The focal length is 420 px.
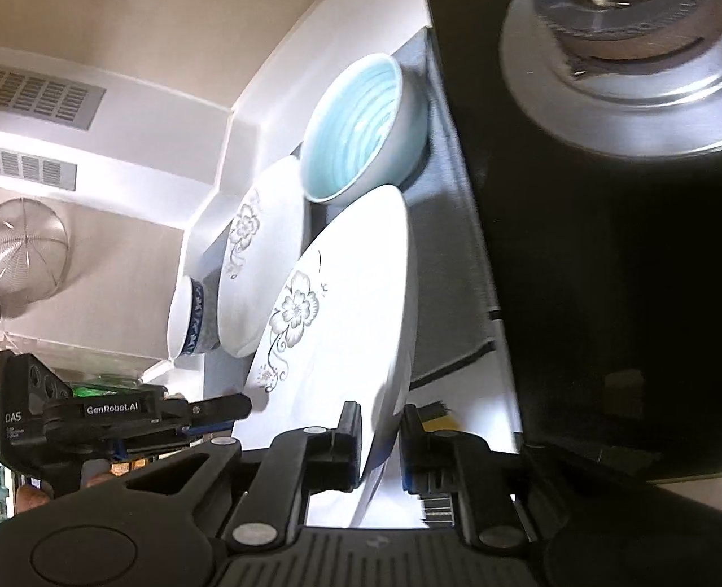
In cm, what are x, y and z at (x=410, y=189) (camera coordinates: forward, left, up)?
(28.1, -3.3, 7.2)

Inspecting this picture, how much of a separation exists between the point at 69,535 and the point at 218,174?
22.75 inches

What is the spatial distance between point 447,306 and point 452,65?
183 mm

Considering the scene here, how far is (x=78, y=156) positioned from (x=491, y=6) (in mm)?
517

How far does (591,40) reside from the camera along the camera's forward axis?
0.147 metres

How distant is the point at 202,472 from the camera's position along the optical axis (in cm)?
7.2

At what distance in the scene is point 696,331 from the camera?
0.124 metres

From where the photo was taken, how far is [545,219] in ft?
0.634

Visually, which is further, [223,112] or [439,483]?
[223,112]

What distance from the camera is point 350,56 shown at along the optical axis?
41.6 cm

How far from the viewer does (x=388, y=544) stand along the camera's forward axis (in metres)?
0.053

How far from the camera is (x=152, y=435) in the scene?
0.265m

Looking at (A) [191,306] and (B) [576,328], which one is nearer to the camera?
(B) [576,328]

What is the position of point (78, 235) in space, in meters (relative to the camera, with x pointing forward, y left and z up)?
(0.536, 0.438, 0.093)

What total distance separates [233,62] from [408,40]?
303 mm

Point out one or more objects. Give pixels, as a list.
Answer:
- strainer (21, 250)

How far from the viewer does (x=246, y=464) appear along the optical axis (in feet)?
0.267

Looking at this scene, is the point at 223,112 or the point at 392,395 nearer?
the point at 392,395
